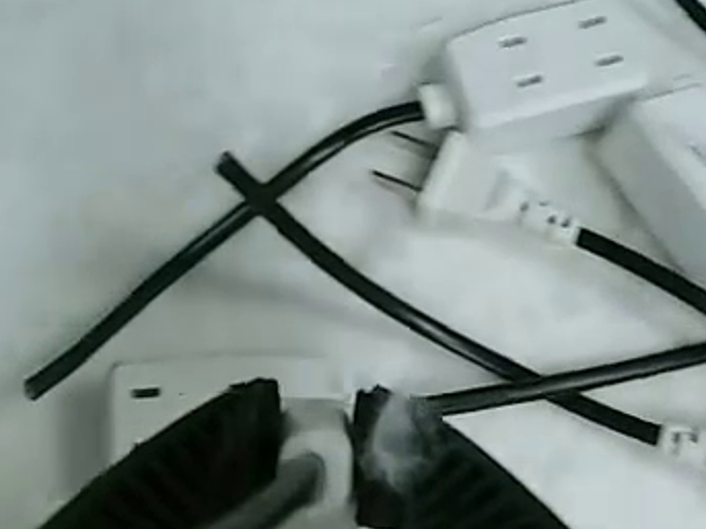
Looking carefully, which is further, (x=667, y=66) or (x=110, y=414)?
(x=667, y=66)

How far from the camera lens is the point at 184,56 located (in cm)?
26.1

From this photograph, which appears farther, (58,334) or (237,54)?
(237,54)

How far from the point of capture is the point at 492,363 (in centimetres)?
22.2

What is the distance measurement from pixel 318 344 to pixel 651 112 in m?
0.103

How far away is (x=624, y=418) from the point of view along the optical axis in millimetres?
217

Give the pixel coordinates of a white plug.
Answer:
[313, 503]

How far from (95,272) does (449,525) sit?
0.154 meters

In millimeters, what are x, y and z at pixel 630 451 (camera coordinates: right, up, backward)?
(66, -44, -219)

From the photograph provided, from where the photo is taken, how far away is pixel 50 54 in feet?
0.852

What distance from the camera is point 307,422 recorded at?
0.124 m

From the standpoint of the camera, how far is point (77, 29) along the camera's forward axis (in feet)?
0.864

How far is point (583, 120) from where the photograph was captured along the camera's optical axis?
23.7 cm

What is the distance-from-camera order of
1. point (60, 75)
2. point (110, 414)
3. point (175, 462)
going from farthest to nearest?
point (60, 75) > point (110, 414) > point (175, 462)

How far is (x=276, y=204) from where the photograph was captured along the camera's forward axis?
0.770 ft

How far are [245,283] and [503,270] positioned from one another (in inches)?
2.58

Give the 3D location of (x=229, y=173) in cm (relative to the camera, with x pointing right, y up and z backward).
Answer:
(-3.2, 2.3, -23.9)

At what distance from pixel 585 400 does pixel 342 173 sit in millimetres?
85
